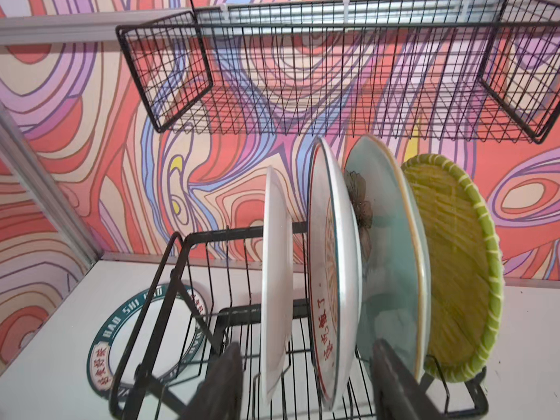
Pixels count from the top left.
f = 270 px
Pixel (5, 313) has a depth from the camera of 0.579 metres.
Out of pixel (472, 36) and pixel (190, 123), the one further from the camera is pixel (190, 123).
The camera sees pixel (507, 225) at a depth of 0.474 metres.
The distance between the lens and pixel (329, 109) is 0.424 metres.
Pixel (248, 11) lies at roughly 0.328 metres from the camera.
Seen from the camera, pixel (451, 363) lies at a depth of 0.192 metres.
